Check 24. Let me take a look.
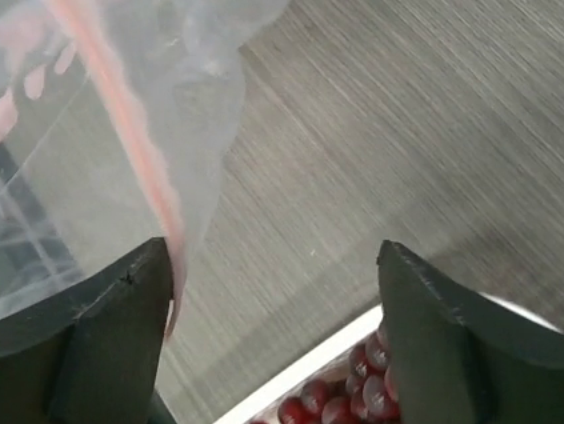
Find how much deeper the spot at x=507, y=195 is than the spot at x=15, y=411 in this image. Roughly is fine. 249 mm.
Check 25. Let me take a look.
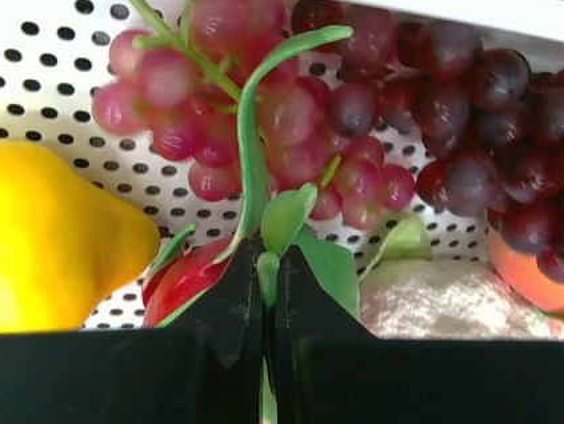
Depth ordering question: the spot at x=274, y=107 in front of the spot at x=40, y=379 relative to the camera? No.
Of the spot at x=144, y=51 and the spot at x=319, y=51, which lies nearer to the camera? The spot at x=144, y=51.
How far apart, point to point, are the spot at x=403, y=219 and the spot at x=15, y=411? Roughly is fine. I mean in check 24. 297 mm.
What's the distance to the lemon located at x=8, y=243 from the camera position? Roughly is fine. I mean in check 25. 160 mm.
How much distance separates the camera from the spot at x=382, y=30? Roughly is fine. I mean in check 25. 165 mm.
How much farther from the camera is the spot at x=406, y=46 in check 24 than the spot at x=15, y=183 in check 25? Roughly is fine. 166 mm.
